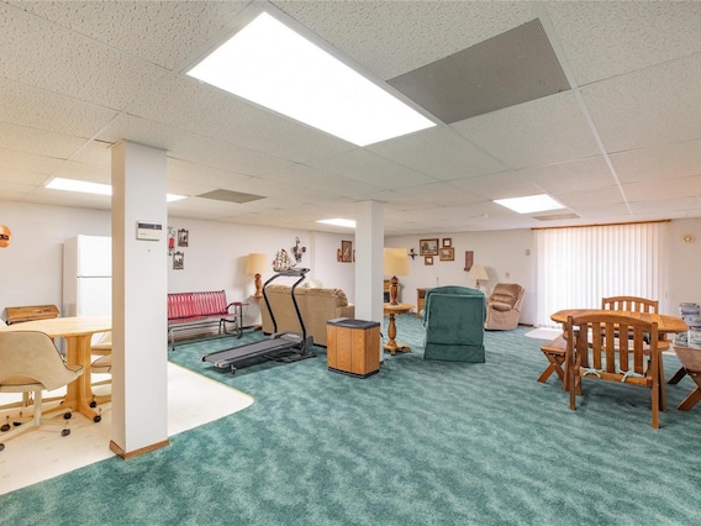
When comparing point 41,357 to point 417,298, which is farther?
point 417,298

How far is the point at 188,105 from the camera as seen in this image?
195 cm

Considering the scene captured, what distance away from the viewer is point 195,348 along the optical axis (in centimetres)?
582

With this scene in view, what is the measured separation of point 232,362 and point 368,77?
154 inches

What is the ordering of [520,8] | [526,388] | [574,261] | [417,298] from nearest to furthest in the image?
[520,8] < [526,388] < [574,261] < [417,298]

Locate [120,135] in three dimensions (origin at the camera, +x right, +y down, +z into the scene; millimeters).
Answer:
(-1539, -852, 2382)

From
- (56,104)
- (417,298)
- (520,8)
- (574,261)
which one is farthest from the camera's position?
(417,298)

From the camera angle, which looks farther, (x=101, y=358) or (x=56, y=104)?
(x=101, y=358)

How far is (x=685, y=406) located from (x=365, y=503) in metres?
3.30

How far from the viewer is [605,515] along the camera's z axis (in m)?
1.95

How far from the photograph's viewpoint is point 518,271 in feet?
28.1

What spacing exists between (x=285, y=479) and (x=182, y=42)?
239 centimetres

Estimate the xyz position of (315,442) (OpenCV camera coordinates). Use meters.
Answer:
(-0.27, 1.36, 2.72)

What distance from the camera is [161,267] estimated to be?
2.65 m

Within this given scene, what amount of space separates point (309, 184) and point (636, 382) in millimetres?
3514

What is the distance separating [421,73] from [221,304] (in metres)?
6.46

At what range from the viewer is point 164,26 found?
1.30 metres

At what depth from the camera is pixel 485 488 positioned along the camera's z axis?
2180 mm

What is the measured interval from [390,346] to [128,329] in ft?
12.7

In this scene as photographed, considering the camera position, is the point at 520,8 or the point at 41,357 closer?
the point at 520,8

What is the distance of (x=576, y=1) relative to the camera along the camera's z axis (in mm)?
1188

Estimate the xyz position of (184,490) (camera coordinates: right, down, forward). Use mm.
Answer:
(-993, 1362, 2135)

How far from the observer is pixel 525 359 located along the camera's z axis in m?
5.21
